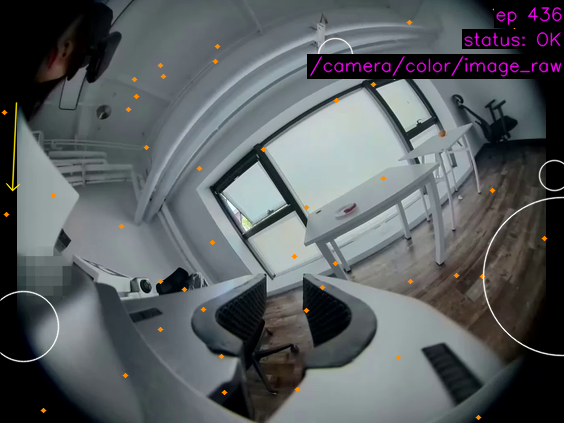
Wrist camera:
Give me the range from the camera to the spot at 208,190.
4.8 ft.

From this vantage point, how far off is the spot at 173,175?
3.8 ft.

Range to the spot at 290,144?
4.2 ft.

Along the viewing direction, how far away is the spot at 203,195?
4.4 ft.

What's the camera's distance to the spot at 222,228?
4.7 ft.

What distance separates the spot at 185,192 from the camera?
4.5 ft.

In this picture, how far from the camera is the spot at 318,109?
3.6 ft.

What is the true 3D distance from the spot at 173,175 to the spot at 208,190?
1.5 ft.

